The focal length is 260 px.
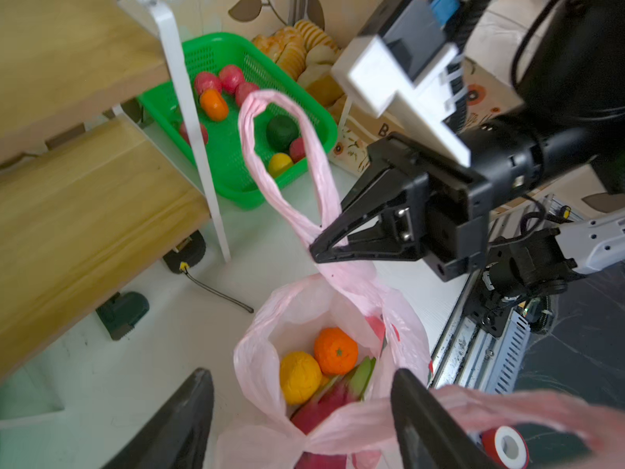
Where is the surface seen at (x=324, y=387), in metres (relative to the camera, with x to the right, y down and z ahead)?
(0.016, 0.185, 0.337)

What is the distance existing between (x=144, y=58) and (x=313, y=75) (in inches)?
20.81

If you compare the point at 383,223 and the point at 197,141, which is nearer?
the point at 383,223

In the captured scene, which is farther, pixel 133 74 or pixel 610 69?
pixel 133 74

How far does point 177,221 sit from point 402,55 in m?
0.28

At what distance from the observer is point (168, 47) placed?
157 millimetres

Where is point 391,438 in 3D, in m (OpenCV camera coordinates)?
(0.055, 0.134, 0.185)

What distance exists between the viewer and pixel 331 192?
0.17 m

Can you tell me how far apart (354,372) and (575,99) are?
0.31 m

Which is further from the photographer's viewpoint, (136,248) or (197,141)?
(136,248)

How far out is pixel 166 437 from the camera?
0.207ft

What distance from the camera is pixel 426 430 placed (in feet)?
0.23

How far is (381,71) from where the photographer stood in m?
0.13

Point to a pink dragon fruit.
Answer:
(319,409)

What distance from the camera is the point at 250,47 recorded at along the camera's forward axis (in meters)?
0.56

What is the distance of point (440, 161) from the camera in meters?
0.16

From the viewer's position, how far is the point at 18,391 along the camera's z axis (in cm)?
33.9

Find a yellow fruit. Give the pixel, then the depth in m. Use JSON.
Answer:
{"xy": [299, 377], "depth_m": 0.325}

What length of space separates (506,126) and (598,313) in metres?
0.60
